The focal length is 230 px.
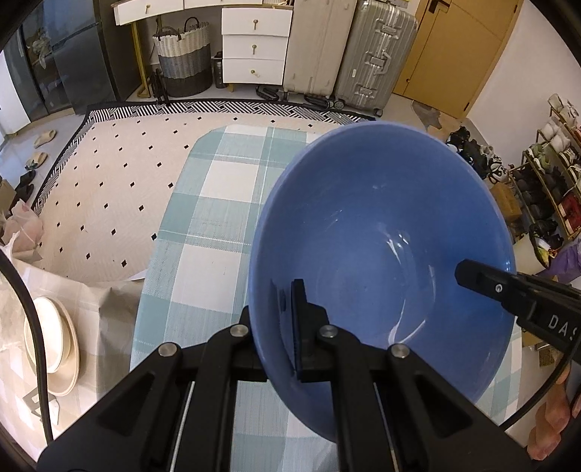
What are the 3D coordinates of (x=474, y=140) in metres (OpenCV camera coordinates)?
(1.757, -0.876, 1.521)

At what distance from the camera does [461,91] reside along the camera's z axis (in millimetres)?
1607

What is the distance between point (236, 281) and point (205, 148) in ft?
0.958

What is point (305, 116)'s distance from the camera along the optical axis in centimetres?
140.0

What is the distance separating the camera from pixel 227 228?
36.1 centimetres

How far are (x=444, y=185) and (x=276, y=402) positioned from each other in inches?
12.44

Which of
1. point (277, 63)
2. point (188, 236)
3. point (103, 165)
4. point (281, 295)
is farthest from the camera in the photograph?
point (277, 63)

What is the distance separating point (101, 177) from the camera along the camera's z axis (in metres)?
0.976

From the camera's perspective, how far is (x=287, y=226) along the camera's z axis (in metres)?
0.124

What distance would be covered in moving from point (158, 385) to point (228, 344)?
3.1 cm

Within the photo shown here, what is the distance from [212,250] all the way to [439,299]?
1.009 feet

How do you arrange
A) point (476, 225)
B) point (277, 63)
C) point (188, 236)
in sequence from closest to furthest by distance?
point (476, 225)
point (188, 236)
point (277, 63)

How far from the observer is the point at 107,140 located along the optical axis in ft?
3.616

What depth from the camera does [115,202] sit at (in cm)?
93.3

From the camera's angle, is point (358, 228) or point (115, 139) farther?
point (115, 139)

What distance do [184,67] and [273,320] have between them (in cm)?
178.6

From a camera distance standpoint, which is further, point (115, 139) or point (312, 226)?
point (115, 139)

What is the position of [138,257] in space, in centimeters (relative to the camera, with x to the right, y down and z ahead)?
(-66.1, 10.2, 84.7)

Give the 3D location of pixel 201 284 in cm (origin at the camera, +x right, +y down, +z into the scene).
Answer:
(-12.9, 7.2, 31.3)

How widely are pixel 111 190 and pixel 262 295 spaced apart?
1.312 m

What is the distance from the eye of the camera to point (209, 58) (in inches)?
49.64

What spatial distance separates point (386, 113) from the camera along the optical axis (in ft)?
5.288
